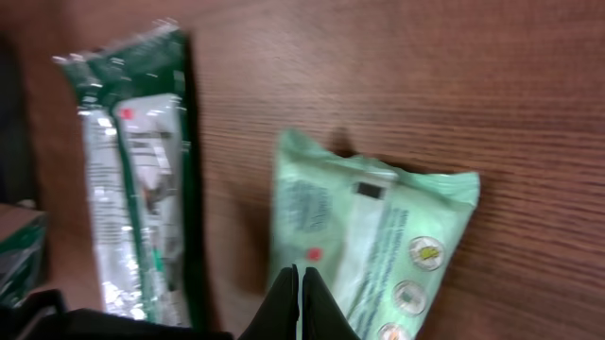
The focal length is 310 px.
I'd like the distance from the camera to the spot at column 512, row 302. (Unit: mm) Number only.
119
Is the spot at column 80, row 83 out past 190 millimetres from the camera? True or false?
true
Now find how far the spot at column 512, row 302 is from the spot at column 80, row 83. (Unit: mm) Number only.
318
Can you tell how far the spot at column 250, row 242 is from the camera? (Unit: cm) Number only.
19.2
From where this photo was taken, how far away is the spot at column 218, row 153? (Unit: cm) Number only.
19.5
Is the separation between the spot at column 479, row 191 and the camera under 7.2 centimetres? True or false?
false
